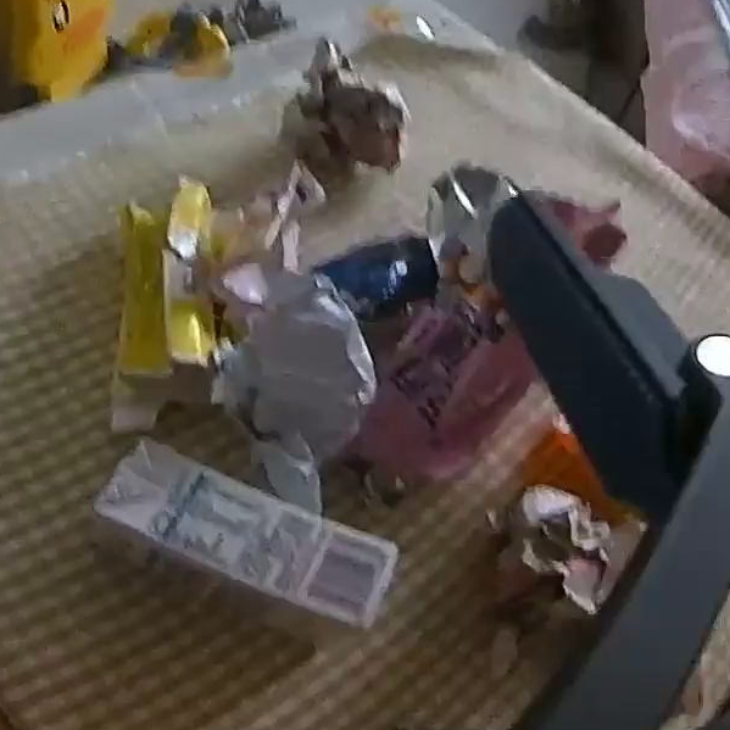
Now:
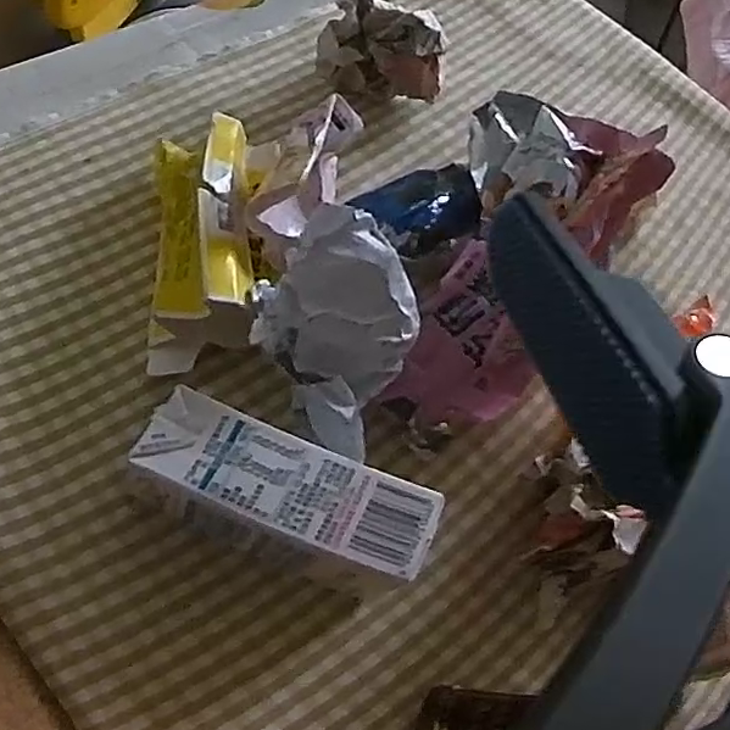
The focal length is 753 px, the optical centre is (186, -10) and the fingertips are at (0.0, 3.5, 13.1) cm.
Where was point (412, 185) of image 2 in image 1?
[372, 254]
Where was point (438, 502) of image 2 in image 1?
[392, 555]
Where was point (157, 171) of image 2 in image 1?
[124, 233]
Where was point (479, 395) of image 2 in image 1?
[434, 454]
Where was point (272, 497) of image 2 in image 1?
[232, 547]
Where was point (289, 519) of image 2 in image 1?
[248, 568]
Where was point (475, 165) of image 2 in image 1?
[433, 235]
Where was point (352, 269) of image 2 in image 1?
[312, 333]
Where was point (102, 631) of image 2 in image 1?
[66, 672]
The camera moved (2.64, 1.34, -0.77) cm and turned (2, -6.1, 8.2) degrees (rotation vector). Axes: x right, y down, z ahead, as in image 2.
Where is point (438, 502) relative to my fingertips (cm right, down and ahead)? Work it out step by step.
Match in image 1: (392, 555)
Lens distortion: too large to triangulate
Depth by eye ≈ 20.7 cm
Right of the camera ≈ 8.8 cm
Down from the camera ≈ 17.9 cm
From the fingertips = (right, down, depth) - fingertips = (8.8, 17.9, 20.7) - (0.0, 3.5, 13.1) = (8.8, 14.4, 7.6) cm
Would closing now pinch that exact spot? no
